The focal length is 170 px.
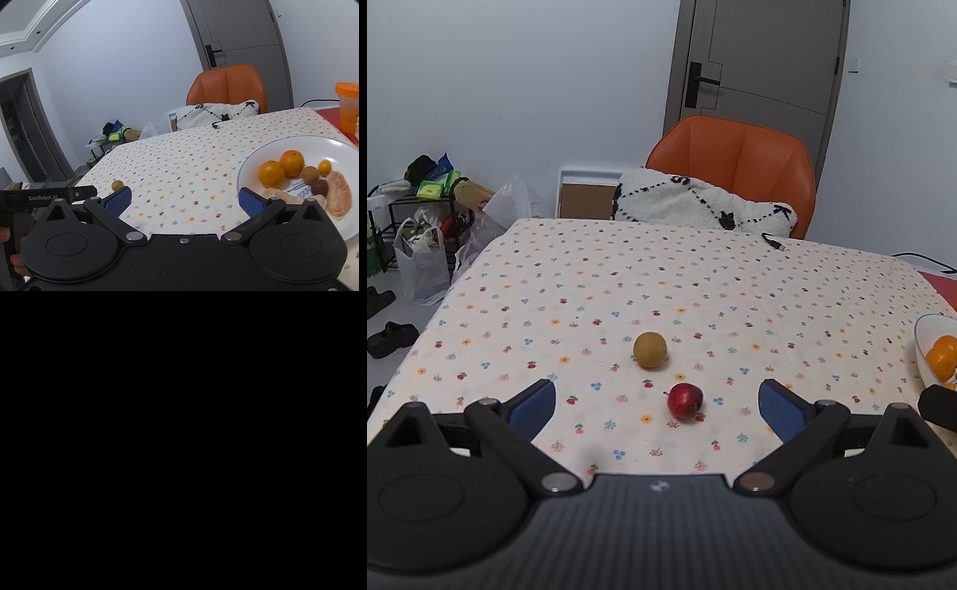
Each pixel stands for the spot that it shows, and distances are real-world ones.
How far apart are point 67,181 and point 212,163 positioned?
2.947 metres

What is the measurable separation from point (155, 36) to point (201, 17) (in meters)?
0.499

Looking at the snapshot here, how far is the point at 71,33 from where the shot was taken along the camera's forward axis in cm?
143.9

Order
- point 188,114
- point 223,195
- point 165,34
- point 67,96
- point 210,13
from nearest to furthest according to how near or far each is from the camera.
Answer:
point 223,195, point 188,114, point 210,13, point 165,34, point 67,96

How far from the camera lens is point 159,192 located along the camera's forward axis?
29.0 cm

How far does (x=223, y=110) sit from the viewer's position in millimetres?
822

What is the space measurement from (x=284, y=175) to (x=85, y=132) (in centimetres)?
246.8

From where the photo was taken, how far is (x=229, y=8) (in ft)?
3.771

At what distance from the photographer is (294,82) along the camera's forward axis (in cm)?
129.7

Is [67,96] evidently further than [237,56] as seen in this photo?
Yes

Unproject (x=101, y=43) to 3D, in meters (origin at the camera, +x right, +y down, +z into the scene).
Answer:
(-0.974, -1.228, 1.498)

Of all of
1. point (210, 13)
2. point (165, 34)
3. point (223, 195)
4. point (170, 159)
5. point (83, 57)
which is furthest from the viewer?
point (83, 57)

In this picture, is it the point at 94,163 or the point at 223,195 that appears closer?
the point at 223,195

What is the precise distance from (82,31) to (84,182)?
2.113 metres

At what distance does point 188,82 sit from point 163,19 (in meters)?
0.747

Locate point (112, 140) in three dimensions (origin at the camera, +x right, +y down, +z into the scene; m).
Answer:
(-0.835, -0.089, 1.800)

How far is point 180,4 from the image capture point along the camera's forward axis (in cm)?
120.9

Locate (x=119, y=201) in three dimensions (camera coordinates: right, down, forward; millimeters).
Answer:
(-44, 36, 102)

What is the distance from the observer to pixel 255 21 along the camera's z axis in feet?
3.839

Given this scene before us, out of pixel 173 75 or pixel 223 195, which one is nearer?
pixel 223 195

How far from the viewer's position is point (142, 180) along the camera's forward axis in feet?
1.125

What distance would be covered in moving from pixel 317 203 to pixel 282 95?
177.8cm

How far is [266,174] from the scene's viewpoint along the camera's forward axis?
198 millimetres
